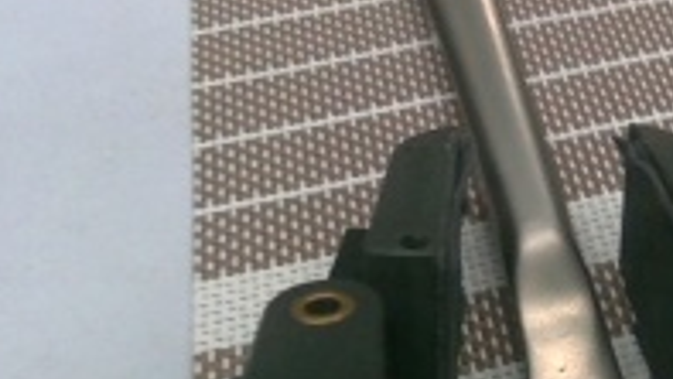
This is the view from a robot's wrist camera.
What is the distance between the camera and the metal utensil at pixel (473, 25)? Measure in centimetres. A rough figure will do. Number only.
13
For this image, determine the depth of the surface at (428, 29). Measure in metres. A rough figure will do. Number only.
0.13
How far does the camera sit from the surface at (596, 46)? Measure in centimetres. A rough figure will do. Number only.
13
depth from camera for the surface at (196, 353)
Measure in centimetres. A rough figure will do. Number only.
11
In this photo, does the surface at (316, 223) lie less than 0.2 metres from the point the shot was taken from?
yes
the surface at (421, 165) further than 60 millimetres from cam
yes
